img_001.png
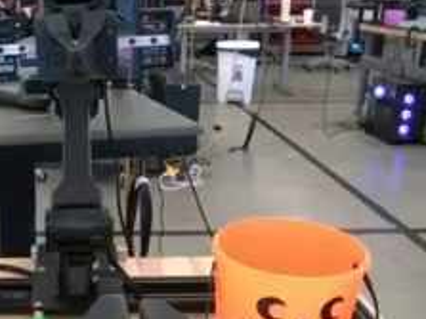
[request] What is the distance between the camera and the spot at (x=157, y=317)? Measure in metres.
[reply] 0.10 m.
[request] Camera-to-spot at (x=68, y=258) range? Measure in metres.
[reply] 0.81 m.
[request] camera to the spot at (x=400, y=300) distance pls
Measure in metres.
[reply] 2.84 m.
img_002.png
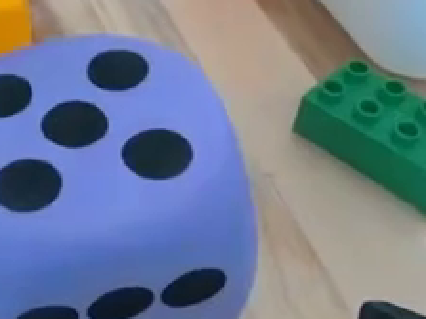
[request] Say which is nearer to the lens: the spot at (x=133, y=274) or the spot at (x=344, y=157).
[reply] The spot at (x=133, y=274).
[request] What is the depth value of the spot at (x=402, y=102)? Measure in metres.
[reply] 0.26 m.
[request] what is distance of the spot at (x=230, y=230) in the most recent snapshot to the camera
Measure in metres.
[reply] 0.15 m.
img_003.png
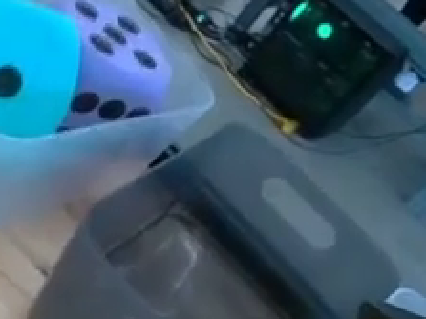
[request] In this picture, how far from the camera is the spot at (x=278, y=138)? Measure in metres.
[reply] 2.76 m.
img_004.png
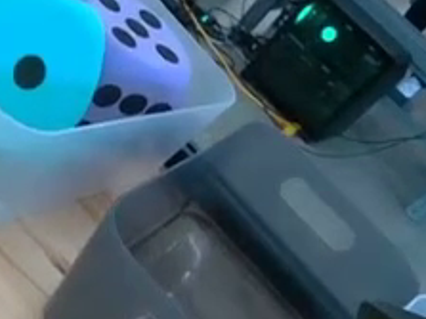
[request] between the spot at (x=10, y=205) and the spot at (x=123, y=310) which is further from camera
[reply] The spot at (x=10, y=205).
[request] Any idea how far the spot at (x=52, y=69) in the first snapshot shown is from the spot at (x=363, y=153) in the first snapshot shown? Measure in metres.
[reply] 4.63 m.
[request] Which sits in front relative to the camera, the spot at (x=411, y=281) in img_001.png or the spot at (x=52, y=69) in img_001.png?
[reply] The spot at (x=52, y=69) in img_001.png.
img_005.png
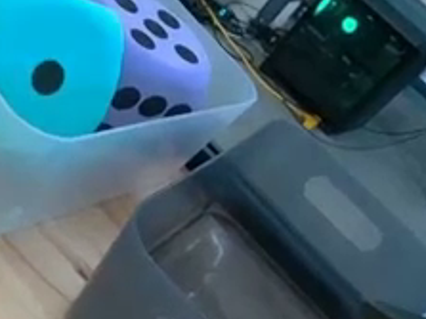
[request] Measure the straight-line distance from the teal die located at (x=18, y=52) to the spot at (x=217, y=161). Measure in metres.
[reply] 0.11 m.
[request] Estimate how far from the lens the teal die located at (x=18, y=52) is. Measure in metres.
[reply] 0.28 m.
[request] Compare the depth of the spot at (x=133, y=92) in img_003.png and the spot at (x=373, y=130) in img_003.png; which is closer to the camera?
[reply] The spot at (x=133, y=92) in img_003.png.
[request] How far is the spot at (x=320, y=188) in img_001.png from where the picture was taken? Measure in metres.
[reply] 4.14 m.
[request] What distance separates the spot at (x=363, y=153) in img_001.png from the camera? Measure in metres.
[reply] 5.01 m.
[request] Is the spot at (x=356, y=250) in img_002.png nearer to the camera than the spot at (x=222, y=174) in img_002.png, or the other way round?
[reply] The spot at (x=222, y=174) in img_002.png.
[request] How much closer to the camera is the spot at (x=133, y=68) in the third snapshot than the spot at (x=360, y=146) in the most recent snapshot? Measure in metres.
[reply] 2.66 m.
